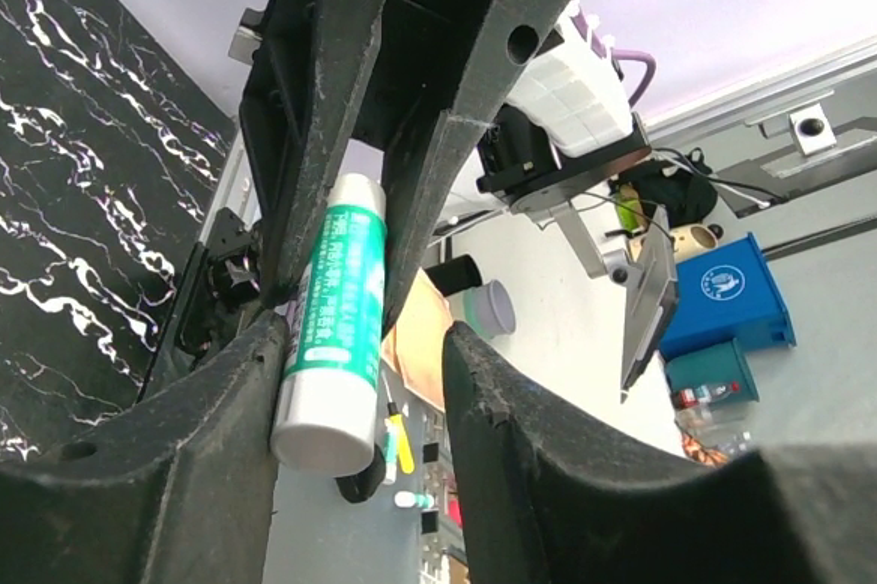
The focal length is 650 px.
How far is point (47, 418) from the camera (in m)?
0.50
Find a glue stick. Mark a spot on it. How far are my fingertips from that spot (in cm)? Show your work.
Where the fingertips would meet: pixel (362, 318), depth ≈ 14.9 cm
Glue stick: pixel (325, 415), depth ≈ 11.5 cm
Forward = object depth - fingertip depth = 11.5 - 14.9 = -3.4 cm
Right of the fingertips ≈ -0.6 cm
Down from the fingertips ≈ 1.3 cm
Straight-line distance = √(forward² + right² + down²) = √((-3.4)² + (-0.6)² + 1.3²) = 3.7 cm
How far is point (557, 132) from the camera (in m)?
0.47
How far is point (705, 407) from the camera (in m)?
2.41
